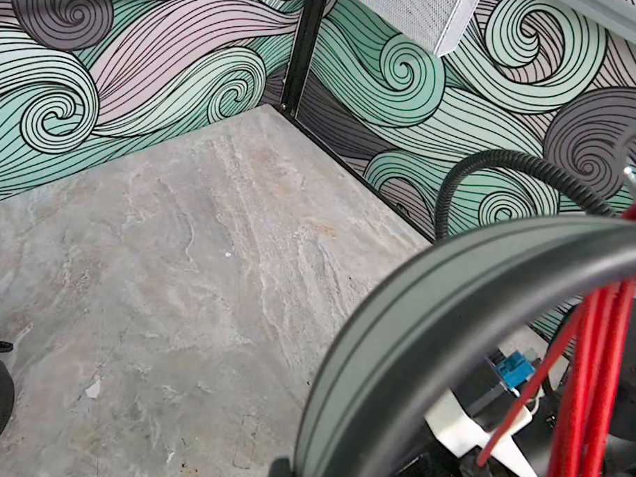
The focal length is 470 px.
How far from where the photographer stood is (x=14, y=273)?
58.5 centimetres

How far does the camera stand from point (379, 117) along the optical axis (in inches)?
35.45

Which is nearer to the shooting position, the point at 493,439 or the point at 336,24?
the point at 493,439

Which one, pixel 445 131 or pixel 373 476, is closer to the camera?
pixel 373 476

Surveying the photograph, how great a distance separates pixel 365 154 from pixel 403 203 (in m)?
0.121

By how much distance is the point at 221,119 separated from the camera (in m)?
0.903

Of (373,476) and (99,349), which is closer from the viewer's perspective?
(373,476)

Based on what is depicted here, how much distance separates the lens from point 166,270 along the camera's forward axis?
2.139ft

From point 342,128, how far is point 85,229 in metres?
0.531

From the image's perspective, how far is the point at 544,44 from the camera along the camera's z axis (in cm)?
66.6

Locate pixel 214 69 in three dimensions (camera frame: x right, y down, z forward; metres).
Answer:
(-0.188, -0.285, 0.824)

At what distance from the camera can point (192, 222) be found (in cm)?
71.7

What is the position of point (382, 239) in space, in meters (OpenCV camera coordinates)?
(0.109, 0.000, 0.809)

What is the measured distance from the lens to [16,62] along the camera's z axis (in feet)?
1.885

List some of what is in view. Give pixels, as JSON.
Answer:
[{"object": "headband", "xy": [439, 297]}]

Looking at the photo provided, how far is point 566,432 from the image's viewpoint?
4.64 inches

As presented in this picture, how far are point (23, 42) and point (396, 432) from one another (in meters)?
0.679
